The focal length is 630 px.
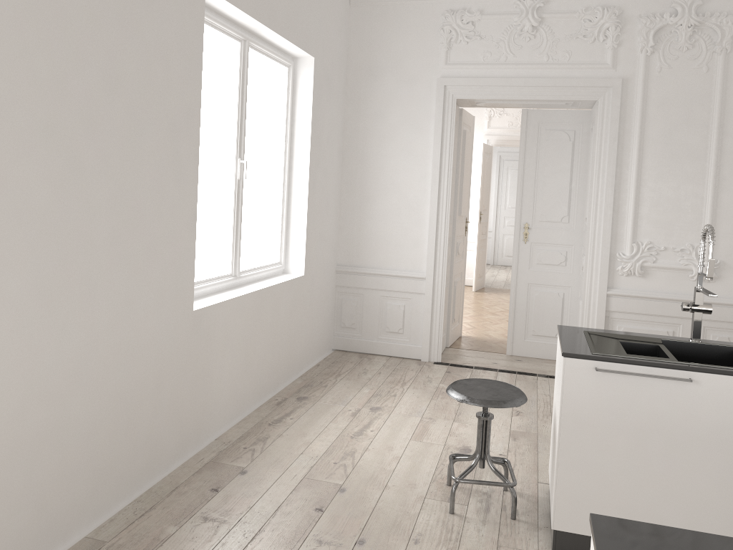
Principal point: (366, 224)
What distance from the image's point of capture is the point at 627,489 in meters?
2.68

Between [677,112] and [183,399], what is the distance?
14.5 ft

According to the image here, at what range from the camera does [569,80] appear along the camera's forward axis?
213 inches

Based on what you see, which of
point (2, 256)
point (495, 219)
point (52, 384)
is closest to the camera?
point (2, 256)

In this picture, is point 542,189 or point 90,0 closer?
point 90,0

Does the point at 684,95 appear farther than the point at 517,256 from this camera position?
No

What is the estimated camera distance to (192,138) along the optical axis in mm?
3401

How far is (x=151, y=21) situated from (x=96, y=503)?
221 centimetres

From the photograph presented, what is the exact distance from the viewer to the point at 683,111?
5238mm

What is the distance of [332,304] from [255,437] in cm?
223

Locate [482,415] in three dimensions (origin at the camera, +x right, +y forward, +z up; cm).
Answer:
(58, 317, -95)

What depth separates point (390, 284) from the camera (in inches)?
233

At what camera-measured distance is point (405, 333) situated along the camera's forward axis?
5.92 m

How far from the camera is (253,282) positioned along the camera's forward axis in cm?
466

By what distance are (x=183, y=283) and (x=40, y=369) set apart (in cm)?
103

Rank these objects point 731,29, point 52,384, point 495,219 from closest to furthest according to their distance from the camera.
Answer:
point 52,384 → point 731,29 → point 495,219

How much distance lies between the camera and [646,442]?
8.73ft

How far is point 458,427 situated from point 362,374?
128 centimetres

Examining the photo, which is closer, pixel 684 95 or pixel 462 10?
pixel 684 95

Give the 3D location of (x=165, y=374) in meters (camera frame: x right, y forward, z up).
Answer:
(-1.04, 3.29, -0.78)

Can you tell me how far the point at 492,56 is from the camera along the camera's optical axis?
5620mm

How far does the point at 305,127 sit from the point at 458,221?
6.87 ft

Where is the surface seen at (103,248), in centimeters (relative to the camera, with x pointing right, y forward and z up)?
(-114, 275, -11)
